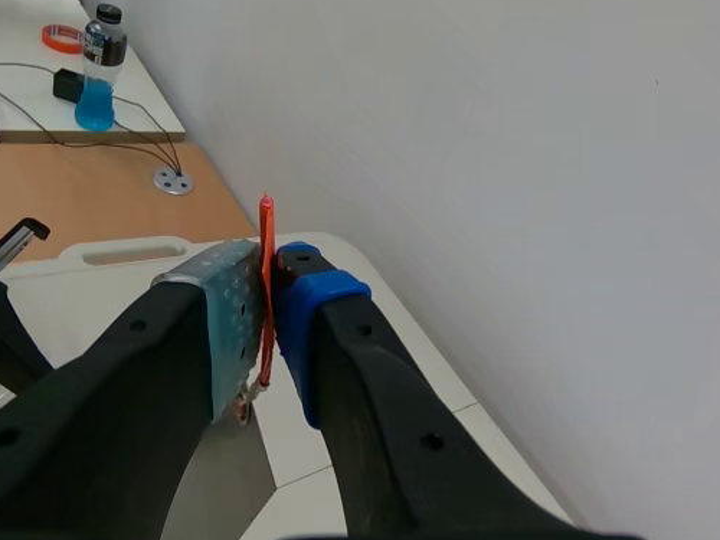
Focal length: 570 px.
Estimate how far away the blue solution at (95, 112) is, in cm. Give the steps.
Actual size: about 9.6 cm
Opposite edges: (95, 79), (95, 130)
Size in the image = 130 - 79 = 51 px
Distance from the camera = focal length * actual size / size in the image = 570 * 9.6 / 51 = 107.3 cm
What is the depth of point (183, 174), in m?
1.060
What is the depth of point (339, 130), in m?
0.829
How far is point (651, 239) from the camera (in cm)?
52.1
